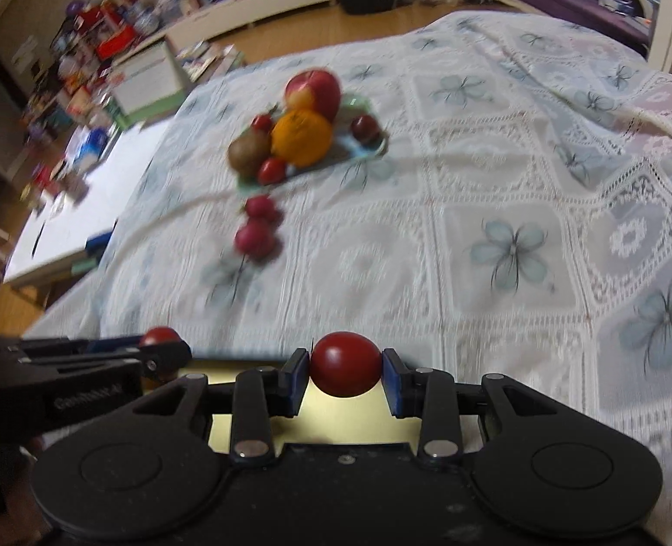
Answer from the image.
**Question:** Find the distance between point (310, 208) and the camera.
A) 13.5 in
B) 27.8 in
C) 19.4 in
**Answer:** A) 13.5 in

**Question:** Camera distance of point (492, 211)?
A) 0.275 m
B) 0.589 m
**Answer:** A) 0.275 m

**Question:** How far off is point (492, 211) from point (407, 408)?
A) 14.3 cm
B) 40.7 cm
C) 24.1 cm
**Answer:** C) 24.1 cm

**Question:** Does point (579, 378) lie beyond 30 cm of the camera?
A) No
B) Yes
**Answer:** A) No

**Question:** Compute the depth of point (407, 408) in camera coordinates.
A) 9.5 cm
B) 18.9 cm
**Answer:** A) 9.5 cm

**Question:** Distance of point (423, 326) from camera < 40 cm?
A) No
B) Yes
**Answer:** B) Yes

